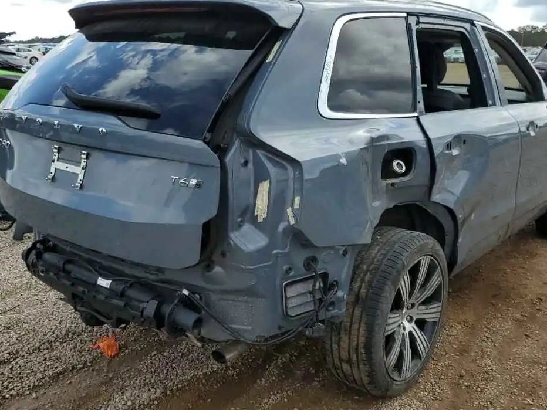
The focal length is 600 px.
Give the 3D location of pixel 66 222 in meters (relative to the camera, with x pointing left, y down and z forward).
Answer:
(0.85, 0.07, 2.49)

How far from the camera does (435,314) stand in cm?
310

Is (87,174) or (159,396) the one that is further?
(159,396)

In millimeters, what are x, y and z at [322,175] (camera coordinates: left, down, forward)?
(-188, -112, 2277)

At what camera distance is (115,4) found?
2.80m

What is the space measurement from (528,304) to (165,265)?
2802 mm

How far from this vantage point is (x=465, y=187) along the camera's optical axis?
126 inches

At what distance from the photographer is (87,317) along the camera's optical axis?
294 centimetres

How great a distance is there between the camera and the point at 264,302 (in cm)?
227

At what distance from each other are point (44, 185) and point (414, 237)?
1679mm

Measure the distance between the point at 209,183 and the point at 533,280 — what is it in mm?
3227

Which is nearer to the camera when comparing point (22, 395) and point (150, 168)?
point (150, 168)

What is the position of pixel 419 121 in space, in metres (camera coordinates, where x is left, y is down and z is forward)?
(-0.72, -0.41, 2.93)

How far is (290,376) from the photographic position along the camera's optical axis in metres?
3.13

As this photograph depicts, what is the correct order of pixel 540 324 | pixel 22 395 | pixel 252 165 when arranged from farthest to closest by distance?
pixel 540 324 > pixel 22 395 > pixel 252 165

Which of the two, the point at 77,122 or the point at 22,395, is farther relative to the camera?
the point at 22,395

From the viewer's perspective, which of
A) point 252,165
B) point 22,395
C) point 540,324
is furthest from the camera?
point 540,324

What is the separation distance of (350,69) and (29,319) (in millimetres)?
2569

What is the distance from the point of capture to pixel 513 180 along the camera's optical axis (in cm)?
375

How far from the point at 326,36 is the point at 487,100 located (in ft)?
5.10

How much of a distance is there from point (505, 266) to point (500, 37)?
1796 millimetres

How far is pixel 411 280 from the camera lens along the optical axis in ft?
9.50

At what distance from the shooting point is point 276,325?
7.60 feet
